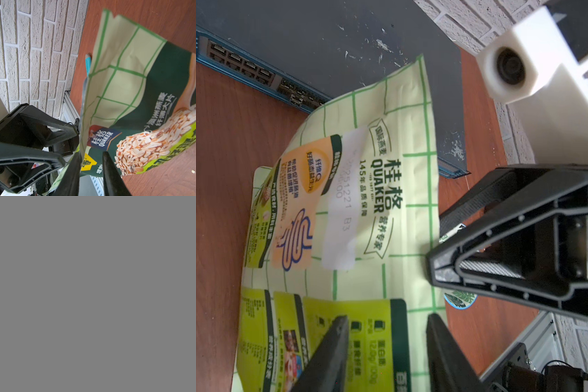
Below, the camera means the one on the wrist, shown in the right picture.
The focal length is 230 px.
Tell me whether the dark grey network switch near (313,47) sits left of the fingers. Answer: yes
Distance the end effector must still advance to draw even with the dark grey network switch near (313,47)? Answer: 25.9 cm
